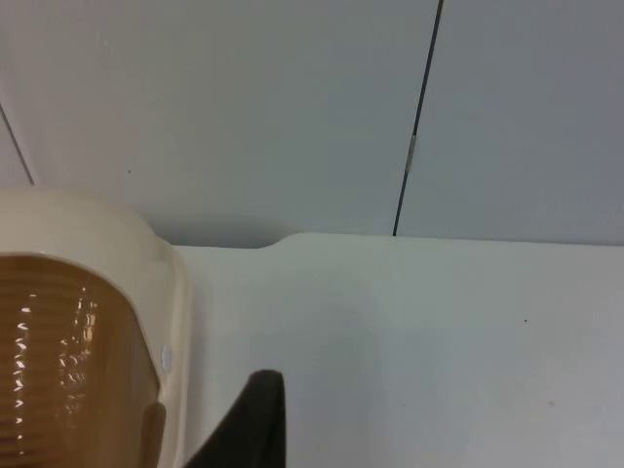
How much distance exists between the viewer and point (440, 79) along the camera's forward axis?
20.64 inches

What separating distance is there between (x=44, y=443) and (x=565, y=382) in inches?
17.95

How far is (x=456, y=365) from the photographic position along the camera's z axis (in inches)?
22.66

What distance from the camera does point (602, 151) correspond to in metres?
0.58

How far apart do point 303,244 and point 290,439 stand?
0.778 feet

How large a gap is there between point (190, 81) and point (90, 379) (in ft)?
0.99

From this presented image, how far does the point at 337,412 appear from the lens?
53.7 centimetres

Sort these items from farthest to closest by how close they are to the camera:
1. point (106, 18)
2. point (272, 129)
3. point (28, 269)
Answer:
1. point (272, 129)
2. point (106, 18)
3. point (28, 269)

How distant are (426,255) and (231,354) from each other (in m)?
0.25

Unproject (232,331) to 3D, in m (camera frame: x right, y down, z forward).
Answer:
(-0.078, 0.081, 0.594)

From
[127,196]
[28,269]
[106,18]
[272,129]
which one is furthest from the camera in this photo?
[127,196]

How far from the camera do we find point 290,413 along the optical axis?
535mm

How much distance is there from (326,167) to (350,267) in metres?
0.12

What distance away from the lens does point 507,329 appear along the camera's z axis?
0.61 m

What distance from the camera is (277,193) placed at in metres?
0.64

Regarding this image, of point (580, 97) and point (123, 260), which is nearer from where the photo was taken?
point (123, 260)

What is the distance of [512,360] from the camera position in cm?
58.2

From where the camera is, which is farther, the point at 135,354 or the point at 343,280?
the point at 343,280

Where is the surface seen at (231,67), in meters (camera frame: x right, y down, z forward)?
(-0.069, -0.160, 0.521)

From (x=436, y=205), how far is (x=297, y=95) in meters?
0.21

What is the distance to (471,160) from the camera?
599mm

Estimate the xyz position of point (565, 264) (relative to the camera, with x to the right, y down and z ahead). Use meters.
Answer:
(0.285, 0.015, 0.673)

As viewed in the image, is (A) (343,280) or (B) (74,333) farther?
(A) (343,280)
